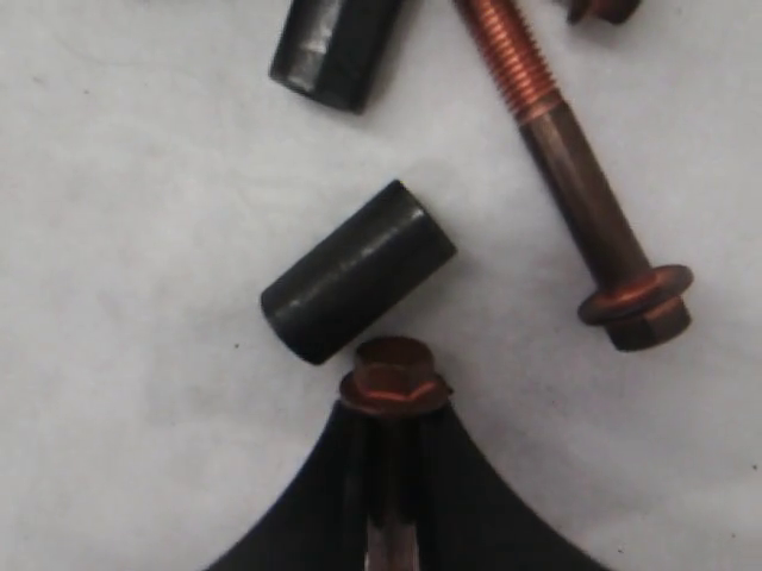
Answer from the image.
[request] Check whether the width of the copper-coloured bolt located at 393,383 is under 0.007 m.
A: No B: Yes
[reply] A
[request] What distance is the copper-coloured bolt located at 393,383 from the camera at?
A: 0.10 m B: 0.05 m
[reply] A
